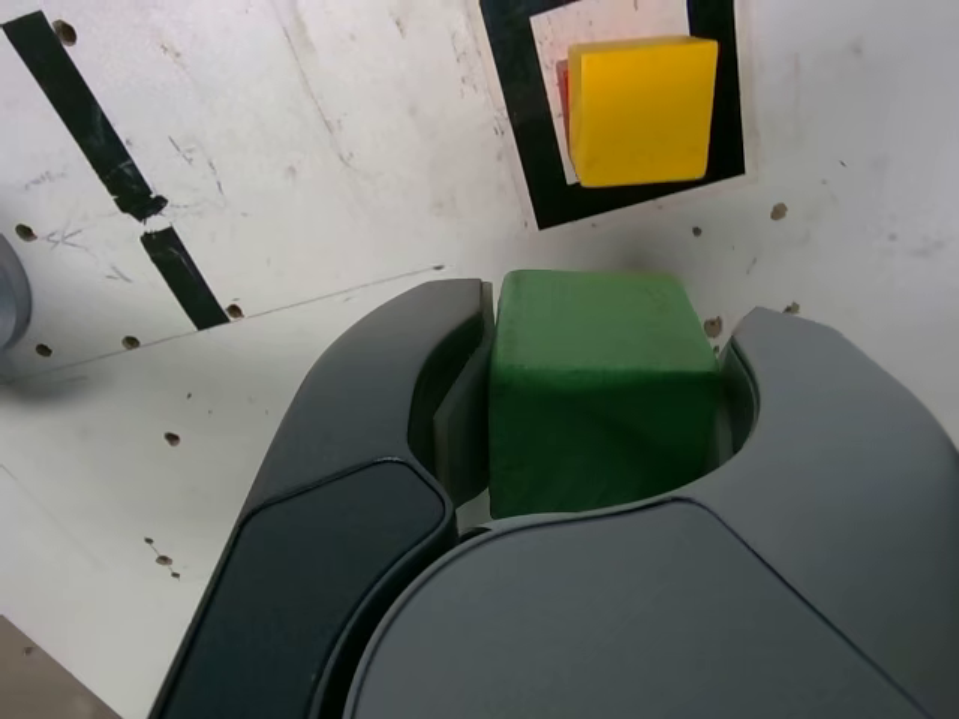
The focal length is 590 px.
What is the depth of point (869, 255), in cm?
28.3
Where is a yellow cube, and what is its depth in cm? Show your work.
Pixel: (640, 93)
Opposite edges: (641, 41), (647, 183)
Apparent span = sqrt((647 - 641)^2 + (183 - 41)^2) = 142 px
True span ≈ 4.5 cm
Depth = focal length * true span / apparent span = 590 * 4.5 / 142 = 18.7 cm
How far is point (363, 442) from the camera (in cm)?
7.9
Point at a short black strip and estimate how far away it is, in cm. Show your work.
Pixel: (165, 247)
Opposite edges: (155, 232), (212, 326)
Apparent span = sqrt((212 - 155)^2 + (326 - 232)^2) = 110 px
True span ≈ 5.4 cm
Depth = focal length * true span / apparent span = 590 * 5.4 / 110 = 29.0 cm
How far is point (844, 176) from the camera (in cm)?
26.3
